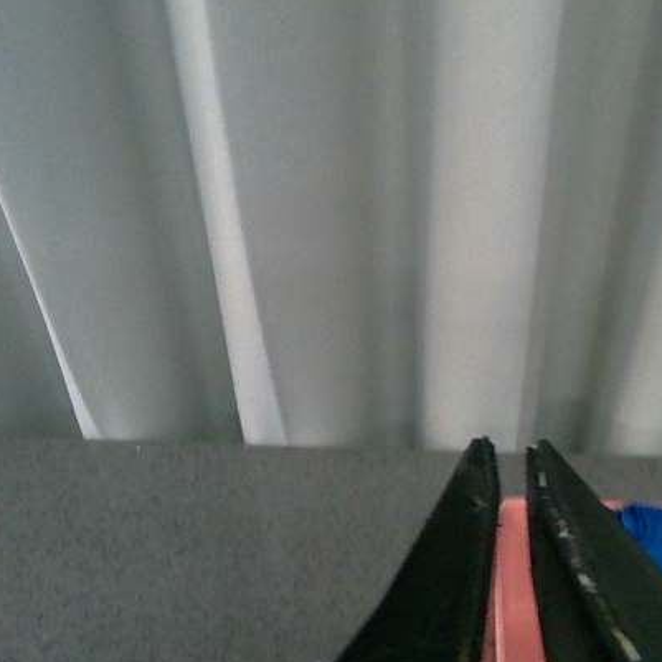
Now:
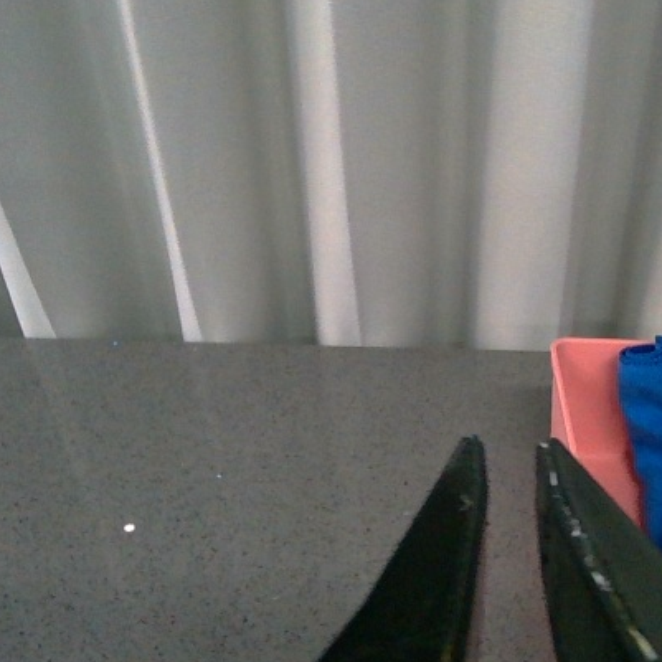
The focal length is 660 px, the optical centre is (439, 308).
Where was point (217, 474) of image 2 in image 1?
[82, 651]
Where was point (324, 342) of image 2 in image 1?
[244, 437]
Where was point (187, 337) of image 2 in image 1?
[84, 432]
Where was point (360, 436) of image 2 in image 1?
[268, 588]
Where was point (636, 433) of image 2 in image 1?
hidden
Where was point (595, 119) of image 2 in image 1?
[561, 200]
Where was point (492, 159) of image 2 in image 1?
[436, 243]
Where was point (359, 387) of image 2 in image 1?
[276, 508]
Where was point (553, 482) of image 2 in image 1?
on the gripper
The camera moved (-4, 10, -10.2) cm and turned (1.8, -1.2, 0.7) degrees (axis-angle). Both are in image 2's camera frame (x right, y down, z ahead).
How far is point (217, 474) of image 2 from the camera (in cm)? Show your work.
In image 1: (82, 651)
Lens distortion: small
With the camera's turn undone = (82, 651) rotated by (-1.8, 1.2, -0.7) degrees = (98, 678)
Disparity in y = 678 − 474 = 204 px
Pixels from centre = 678 − 308 = 370 px
Depth = (focal length × move down − pixels from centre × move ahead) / disparity = (660 × 10 − 370 × (-10.2)) / 204 = (6600 − (-3774)) / 204 = 10374 / 204 = 50.9 cm
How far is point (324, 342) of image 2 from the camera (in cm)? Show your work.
In image 1: (244, 437)
Lens distortion: small
With the camera's turn undone = (244, 437) rotated by (-1.8, 1.2, -0.7) degrees = (259, 460)
Disparity in y = 460 − 342 = 118 px
Pixels from centre = 460 − 308 = 152 px
Depth = (focal length × move down − pixels from centre × move ahead) / disparity = (660 × 10 − 152 × (-10.2)) / 118 = (6600 − (-1550.4)) / 118 = 8150.4 / 118 = 69.1 cm
